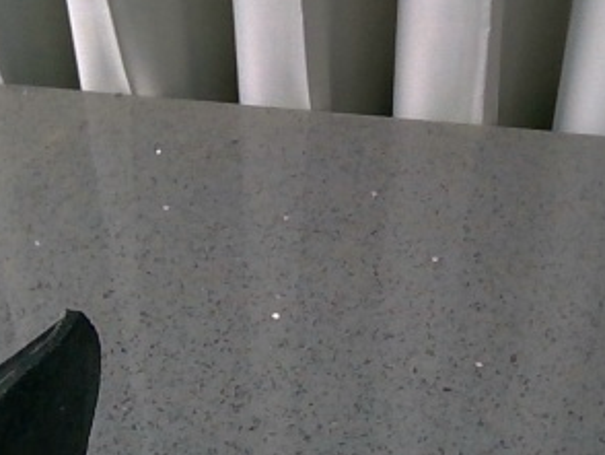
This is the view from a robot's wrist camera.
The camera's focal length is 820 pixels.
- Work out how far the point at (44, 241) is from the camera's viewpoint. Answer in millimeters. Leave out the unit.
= 529
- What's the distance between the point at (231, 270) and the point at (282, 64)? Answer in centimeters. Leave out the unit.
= 21.6
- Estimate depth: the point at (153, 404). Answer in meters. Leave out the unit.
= 0.414
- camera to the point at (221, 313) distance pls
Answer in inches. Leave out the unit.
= 18.4
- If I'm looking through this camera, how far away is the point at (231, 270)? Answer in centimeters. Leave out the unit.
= 50.1
